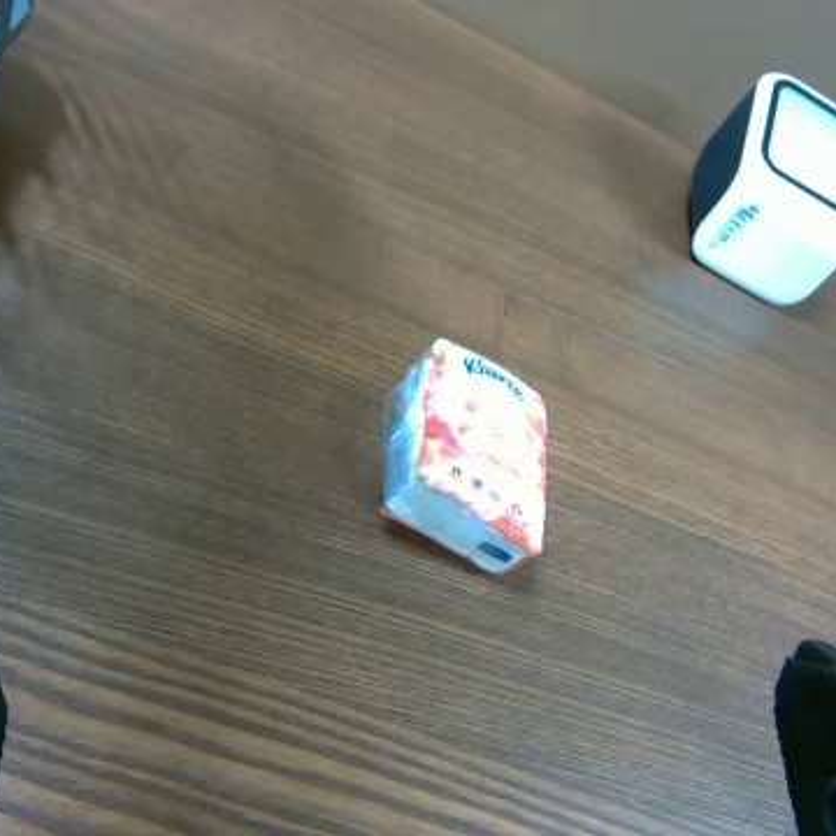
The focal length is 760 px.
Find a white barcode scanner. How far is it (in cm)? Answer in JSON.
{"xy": [781, 163], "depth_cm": 45.0}
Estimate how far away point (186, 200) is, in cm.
31.6
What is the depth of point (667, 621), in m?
0.29
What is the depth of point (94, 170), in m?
0.30
